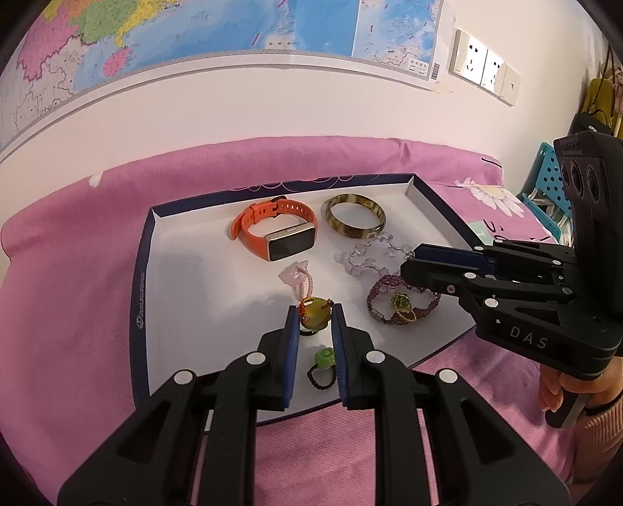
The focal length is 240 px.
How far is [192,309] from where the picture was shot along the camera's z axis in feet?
0.500

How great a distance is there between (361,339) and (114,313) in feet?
0.610

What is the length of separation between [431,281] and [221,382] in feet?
0.399

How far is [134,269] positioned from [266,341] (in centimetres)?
11.6

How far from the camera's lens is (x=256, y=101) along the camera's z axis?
233mm

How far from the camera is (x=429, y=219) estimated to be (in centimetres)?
26.0

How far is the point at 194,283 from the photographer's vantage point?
0.548ft

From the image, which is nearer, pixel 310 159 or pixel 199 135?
pixel 199 135

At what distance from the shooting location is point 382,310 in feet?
0.562

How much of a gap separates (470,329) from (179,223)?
275mm

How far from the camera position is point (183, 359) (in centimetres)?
12.7

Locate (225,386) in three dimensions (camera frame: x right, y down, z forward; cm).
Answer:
(-2.8, 4.3, 6.3)

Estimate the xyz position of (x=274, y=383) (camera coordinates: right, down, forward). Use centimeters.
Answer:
(-1.3, 4.4, 7.1)

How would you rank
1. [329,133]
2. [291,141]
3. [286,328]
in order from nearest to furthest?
[286,328]
[291,141]
[329,133]

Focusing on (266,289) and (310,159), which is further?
(310,159)

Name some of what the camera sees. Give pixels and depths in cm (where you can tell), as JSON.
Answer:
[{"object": "pink charm", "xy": [298, 274], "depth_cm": 18.2}, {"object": "clear crystal bracelet", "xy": [370, 257]}, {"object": "yellow-green pendant", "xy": [314, 318], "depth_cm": 12.2}, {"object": "orange smartwatch", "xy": [275, 231]}, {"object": "brown bangle", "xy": [355, 216]}, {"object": "green bead ring", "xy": [403, 307]}]

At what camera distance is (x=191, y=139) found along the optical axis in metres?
0.236

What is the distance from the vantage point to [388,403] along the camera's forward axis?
5.6 centimetres
